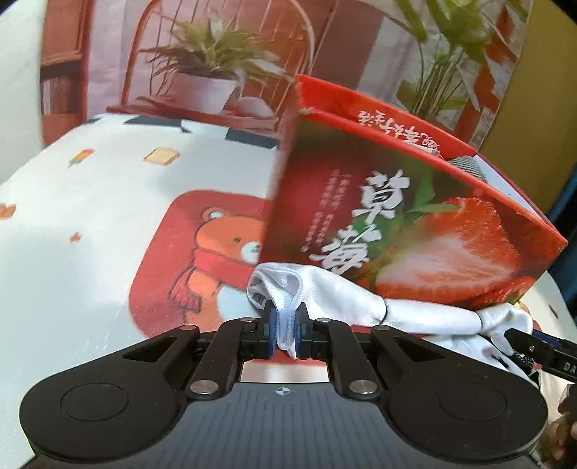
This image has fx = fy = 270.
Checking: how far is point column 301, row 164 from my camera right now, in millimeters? 144
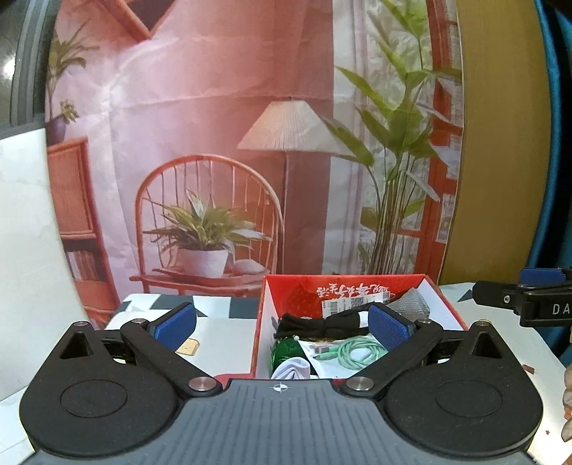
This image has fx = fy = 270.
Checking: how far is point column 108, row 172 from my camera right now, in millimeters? 610
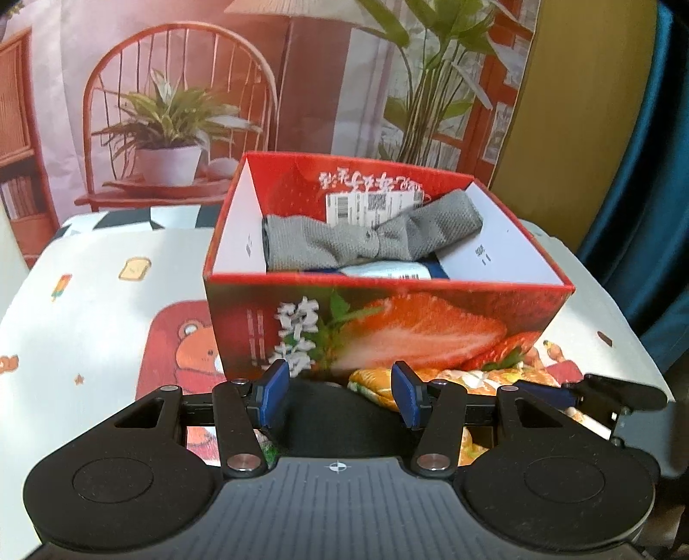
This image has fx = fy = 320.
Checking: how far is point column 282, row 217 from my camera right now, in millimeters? 398
